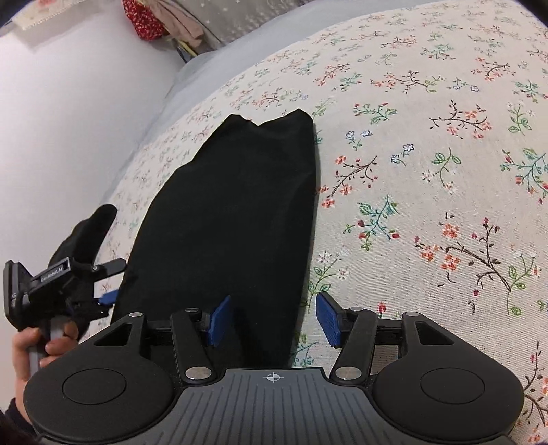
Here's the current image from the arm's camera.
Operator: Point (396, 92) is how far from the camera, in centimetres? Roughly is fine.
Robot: about 20 cm
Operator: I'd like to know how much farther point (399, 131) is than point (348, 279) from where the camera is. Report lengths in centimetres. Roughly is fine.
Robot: about 3 cm
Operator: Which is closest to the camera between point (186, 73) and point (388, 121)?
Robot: point (388, 121)
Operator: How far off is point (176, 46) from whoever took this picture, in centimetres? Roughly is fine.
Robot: about 197 cm
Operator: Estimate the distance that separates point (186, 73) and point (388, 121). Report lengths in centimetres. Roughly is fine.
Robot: about 149 cm
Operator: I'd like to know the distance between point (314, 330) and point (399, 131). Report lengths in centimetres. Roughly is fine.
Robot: about 16 cm
